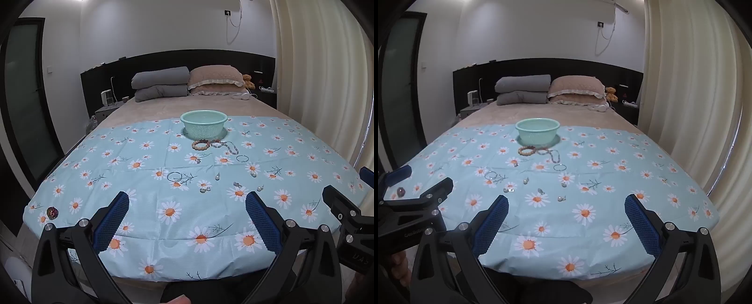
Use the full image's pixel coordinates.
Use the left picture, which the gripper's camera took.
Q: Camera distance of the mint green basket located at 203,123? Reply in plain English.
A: Measured from the camera, the mint green basket located at 203,123 is 54.1 cm away.
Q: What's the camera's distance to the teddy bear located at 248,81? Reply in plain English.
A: Along the camera's viewing axis, the teddy bear located at 248,81 is 169.2 cm out.
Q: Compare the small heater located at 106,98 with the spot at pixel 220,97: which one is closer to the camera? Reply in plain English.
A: Of the two, the small heater located at 106,98 and the spot at pixel 220,97, the one nearest the camera is the spot at pixel 220,97.
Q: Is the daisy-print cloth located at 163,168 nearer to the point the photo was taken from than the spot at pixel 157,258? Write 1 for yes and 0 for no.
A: 0
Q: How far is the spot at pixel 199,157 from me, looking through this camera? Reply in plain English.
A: The distance from the camera to the spot at pixel 199,157 is 49.7 cm.
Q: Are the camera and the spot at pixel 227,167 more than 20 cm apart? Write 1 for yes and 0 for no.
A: 1
